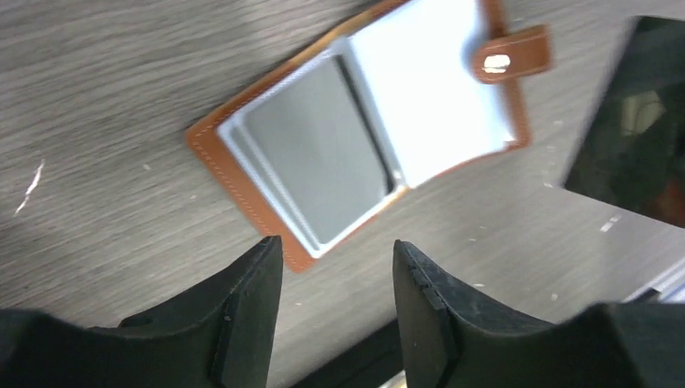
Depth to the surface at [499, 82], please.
Roughly 0.200 metres.
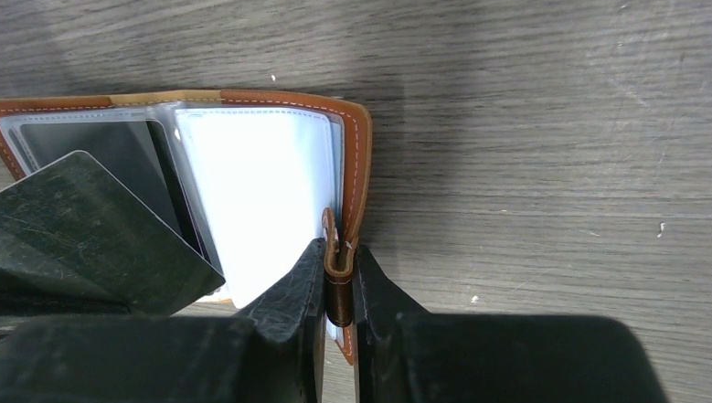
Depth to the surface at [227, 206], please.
Roughly 0.153 metres.
